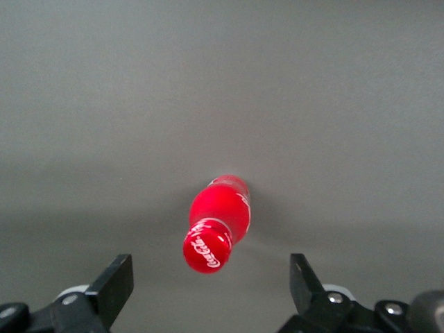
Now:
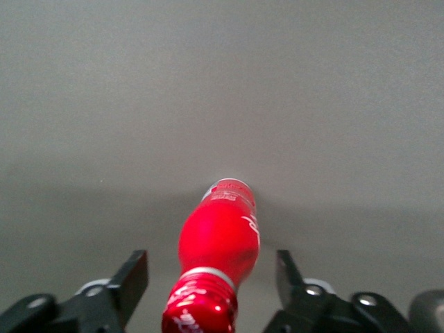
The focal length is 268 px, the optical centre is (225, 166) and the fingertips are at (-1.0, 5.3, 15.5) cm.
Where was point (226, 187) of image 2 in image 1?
[225, 178]
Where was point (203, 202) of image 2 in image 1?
[207, 187]
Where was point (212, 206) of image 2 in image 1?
[214, 188]
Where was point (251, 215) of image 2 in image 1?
[244, 195]
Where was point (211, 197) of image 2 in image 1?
[213, 184]
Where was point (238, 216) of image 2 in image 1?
[234, 193]
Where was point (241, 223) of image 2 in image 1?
[236, 198]
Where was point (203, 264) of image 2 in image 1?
[210, 216]
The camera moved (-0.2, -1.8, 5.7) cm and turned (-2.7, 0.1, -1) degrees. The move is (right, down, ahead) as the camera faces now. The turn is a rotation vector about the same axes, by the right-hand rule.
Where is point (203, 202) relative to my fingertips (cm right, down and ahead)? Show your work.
Match in image 1: (207, 187)
Lens distortion: small
Without the rotation = (207, 187) rotated by (2.7, -0.1, 1) degrees = (206, 174)
Shift in y = 174 - 202 = -28 px
Pixels from centre = 174 - 166 = 8 px
Depth = (focal length × move down - pixels from centre × move ahead) / shift = (268 × (-1.8) - 8 × 5.7) / (-28) = (-482.4 - 45.6) / (-28) = -528 / (-28) = 18.9 cm
Right of the camera = (x - centre x) × depth / focal length = (203 - 225) × 18.9 / 268 = -1.6 cm
Down from the camera = (y - centre y) × depth / focal length = (202 - 166) × 18.9 / 268 = 2.5 cm
From the fingertips = (right, down, depth) - fingertips = (-1.6, 2.5, 18.9) - (-1.0, 5.3, 15.5) = (-0.6, -2.8, 3.4) cm
Would the fingertips close on that exact spot? no
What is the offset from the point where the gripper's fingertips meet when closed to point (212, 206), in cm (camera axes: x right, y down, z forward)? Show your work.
Match in image 1: (214, 188)
Lens distortion: small
Without the rotation = (214, 188) rotated by (2.7, -0.1, 1) degrees = (213, 175)
Shift in y = 175 - 206 = -31 px
Pixels from centre = 175 - 166 = 9 px
Depth = (focal length × move down - pixels from centre × move ahead) / shift = (268 × (-1.8) - 9 × 5.7) / (-31) = (-482.4 - 51.3) / (-31) = -533.7 / (-31) = 17.2 cm
Right of the camera = (x - centre x) × depth / focal length = (212 - 225) × 17.2 / 268 = -0.8 cm
Down from the camera = (y - centre y) × depth / focal length = (206 - 166) × 17.2 / 268 = 2.6 cm
From the fingertips = (right, down, depth) - fingertips = (-0.8, 2.6, 17.2) - (-1.0, 5.3, 15.5) = (0.2, -2.7, 1.7) cm
Would the fingertips close on that exact spot? no
